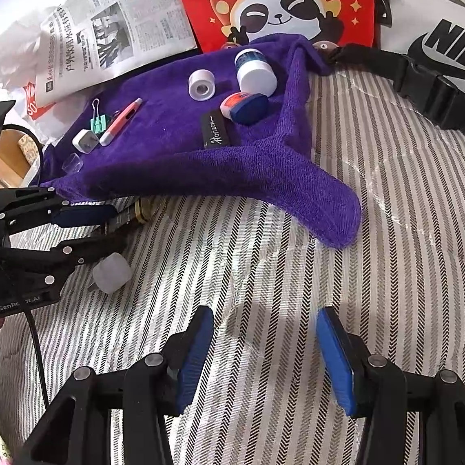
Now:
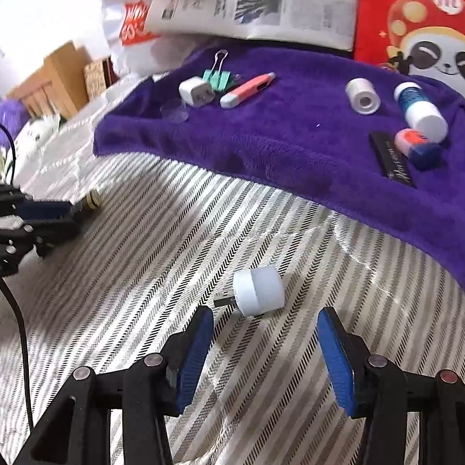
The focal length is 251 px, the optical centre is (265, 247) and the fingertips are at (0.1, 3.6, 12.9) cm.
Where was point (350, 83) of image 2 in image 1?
[189, 79]
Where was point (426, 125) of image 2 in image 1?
[250, 82]
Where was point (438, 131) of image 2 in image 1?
[265, 81]
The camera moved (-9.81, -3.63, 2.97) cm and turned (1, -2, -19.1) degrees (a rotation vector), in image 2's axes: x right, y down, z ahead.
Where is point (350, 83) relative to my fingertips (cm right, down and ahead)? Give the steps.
In image 1: (189, 79)
Lens distortion: too large to triangulate
Depth ≈ 20.4 cm
Right of the camera ≈ 8.5 cm
Down from the camera ≈ -16.5 cm
From the fingertips = (right, down, depth) - fingertips = (8.5, -16.5, 20.4) - (0.1, 3.6, 12.9) = (8.4, -20.1, 7.5) cm
Between the fingers? no
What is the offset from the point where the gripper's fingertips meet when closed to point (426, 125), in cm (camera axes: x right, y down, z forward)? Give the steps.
In image 1: (250, 82)
Lens distortion: too large to triangulate
Depth ≈ 16.8 cm
Right of the camera ≈ 14.1 cm
Down from the camera ≈ -10.7 cm
From the fingertips = (right, down, depth) - fingertips = (14.1, -10.7, 16.8) - (0.1, 3.6, 12.9) = (14.0, -14.3, 3.9) cm
Between the fingers? no
